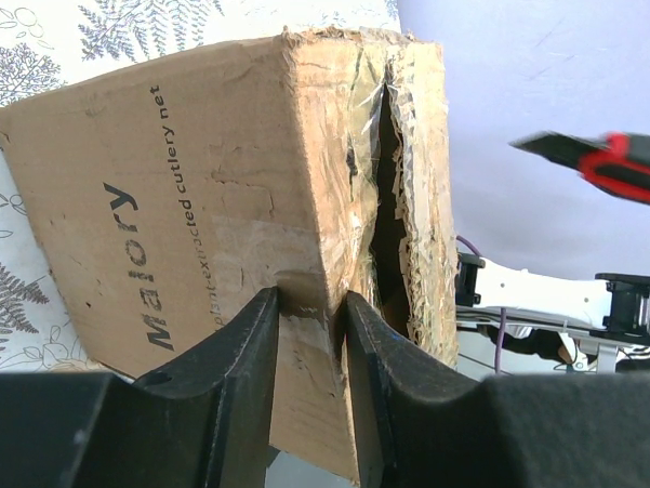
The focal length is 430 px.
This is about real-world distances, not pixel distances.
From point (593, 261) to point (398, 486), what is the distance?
81.4 cm

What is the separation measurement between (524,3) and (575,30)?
8.1cm

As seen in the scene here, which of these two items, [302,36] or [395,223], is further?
[395,223]

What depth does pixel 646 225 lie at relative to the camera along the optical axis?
2.211 feet

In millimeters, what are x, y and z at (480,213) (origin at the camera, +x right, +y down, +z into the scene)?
(293, -57, 803)

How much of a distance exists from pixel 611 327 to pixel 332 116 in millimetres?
594

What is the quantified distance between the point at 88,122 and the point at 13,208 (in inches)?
4.50

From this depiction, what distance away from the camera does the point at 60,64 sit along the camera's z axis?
0.26 metres

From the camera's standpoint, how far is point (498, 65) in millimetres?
662

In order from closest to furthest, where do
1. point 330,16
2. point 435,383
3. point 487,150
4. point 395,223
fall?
point 435,383 → point 395,223 → point 330,16 → point 487,150

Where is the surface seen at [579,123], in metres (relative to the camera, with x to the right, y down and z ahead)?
(0.387, -0.183, 0.649)

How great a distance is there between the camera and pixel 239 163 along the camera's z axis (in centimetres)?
12.8

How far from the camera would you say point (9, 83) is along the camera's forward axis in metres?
0.23

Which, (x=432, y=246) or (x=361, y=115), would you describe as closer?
(x=361, y=115)

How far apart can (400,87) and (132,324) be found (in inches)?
6.79

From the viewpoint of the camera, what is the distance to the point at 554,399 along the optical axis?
3.3 cm

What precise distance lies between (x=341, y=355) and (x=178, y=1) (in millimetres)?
311

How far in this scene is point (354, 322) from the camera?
0.12 meters

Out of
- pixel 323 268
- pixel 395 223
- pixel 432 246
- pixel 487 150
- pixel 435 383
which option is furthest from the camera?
pixel 487 150

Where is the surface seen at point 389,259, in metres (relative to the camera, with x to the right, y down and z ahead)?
(0.025, 0.006, 0.168)

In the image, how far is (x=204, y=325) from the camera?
17.6 cm

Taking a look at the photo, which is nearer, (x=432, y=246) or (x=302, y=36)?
(x=302, y=36)

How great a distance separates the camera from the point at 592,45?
0.59m
